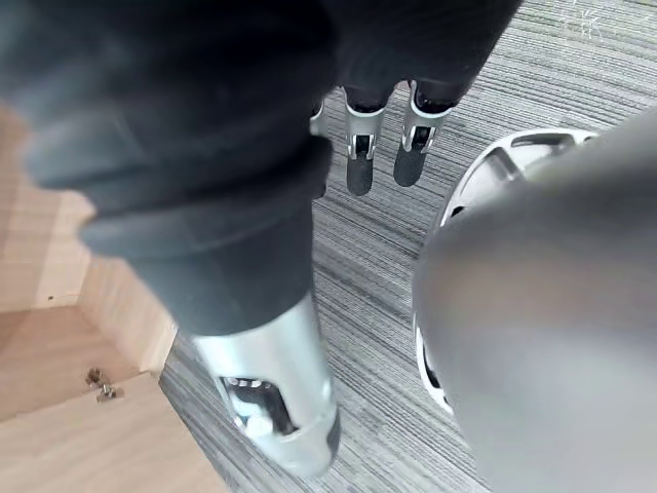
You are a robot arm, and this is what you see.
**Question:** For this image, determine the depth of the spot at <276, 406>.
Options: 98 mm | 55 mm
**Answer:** 55 mm

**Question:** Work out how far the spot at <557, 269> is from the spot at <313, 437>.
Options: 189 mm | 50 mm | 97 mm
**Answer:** 97 mm

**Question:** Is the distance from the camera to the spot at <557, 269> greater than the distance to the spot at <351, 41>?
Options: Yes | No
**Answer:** Yes

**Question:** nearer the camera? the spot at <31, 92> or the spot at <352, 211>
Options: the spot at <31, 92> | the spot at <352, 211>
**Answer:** the spot at <31, 92>

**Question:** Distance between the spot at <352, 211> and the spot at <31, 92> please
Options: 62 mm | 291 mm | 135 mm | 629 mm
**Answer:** 629 mm

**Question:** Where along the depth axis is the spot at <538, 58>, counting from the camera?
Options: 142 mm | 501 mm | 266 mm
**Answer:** 501 mm

